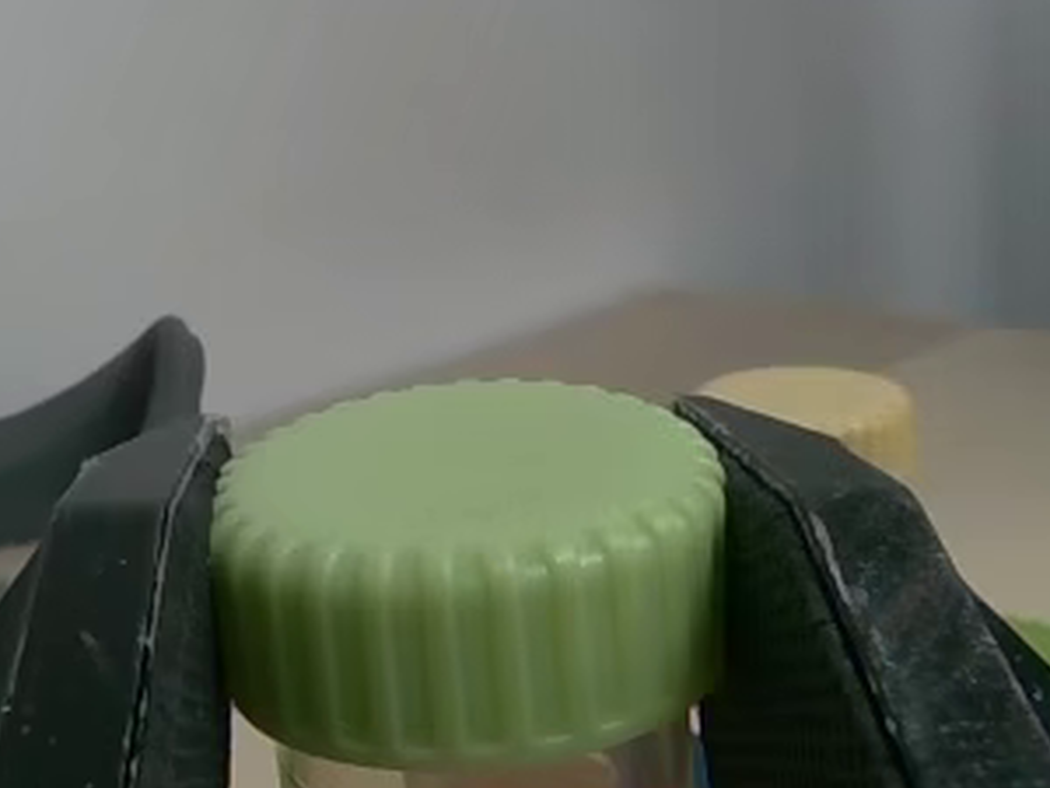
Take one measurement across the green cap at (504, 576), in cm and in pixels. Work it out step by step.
Physical size ~ 3.0 cm
Endpoints: (215, 576), (715, 576)
Size in the image = 715 - 215 = 500 px
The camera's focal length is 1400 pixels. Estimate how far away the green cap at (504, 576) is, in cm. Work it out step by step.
Depth = focal length * physical size / size in the image = 1400 * 3.0 / 500 = 8.4 cm
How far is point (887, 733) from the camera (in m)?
0.064
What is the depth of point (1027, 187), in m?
1.043
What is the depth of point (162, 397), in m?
0.504
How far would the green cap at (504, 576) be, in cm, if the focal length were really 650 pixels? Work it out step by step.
Depth = focal length * physical size / size in the image = 650 * 3.0 / 500 = 3.9 cm
